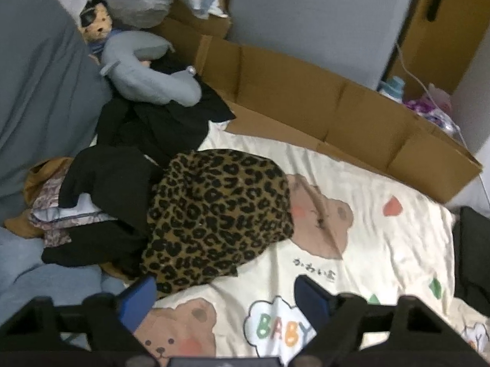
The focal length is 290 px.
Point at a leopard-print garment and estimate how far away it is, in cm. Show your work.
Position in the image: (221, 205)
Edge pixels: (150, 231), (288, 190)
Apparent span = √((288 − 150)² + (231 − 190)²) = 144 px
Actual span ≈ 20.7 cm
Depth = focal length × actual span / apparent span = 290 × 20.7 / 144 = 41.7 cm
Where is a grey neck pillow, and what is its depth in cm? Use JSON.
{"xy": [138, 82], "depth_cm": 46.9}
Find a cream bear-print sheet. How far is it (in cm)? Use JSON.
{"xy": [368, 236], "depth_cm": 51.8}
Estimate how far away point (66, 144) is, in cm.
43.4
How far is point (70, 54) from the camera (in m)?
0.391
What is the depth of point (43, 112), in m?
0.370
